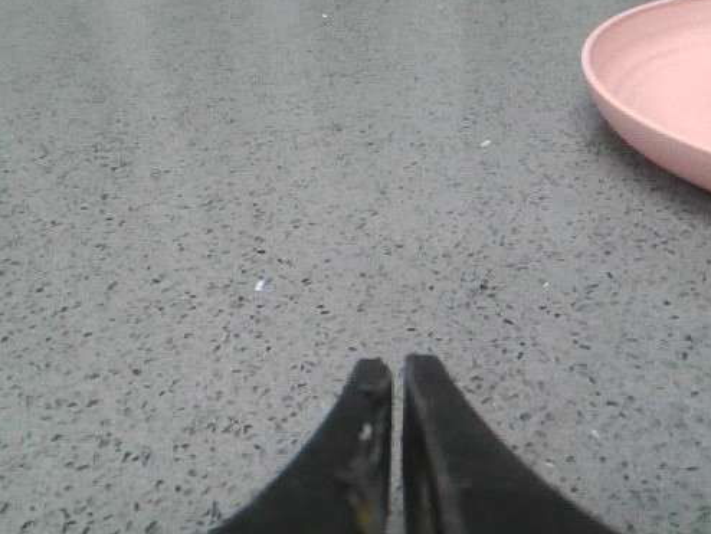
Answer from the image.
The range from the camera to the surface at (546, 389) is 17.8 centimetres.
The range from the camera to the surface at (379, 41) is 40.0 centimetres.
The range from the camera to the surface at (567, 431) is 16.7 centimetres.
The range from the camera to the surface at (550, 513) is 6.8 centimetres.
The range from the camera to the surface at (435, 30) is 40.8 centimetres.
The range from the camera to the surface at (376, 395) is 9.8 centimetres.
